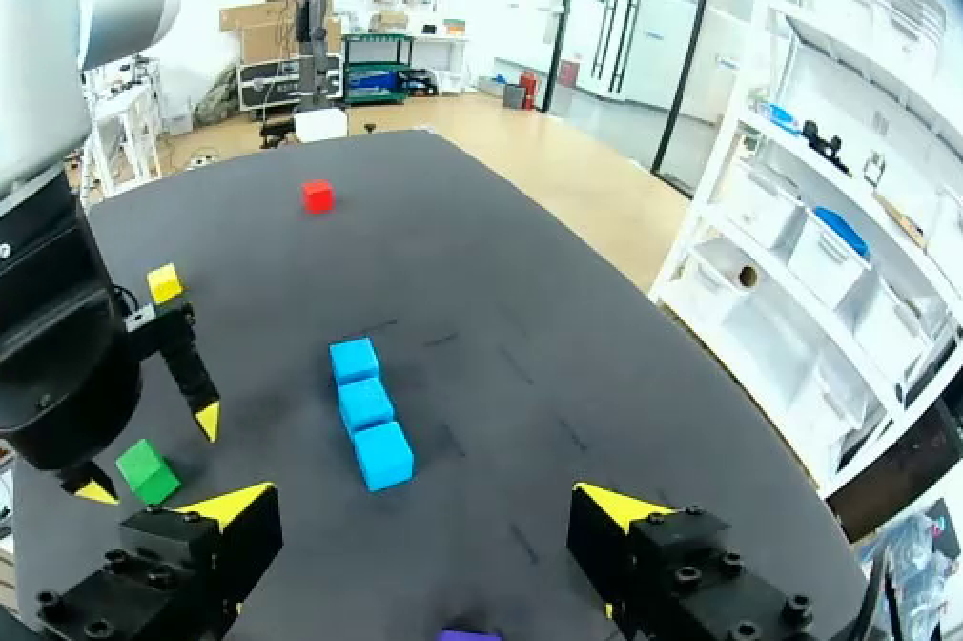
* **closer one (the small blue cube at x=382, y=449, the yellow cube at x=163, y=281):** the small blue cube
* **grip width for the small blue cube at x=382, y=449:** 3.2 centimetres
* **measured depth of the green cube at x=149, y=477:** 20.0 centimetres
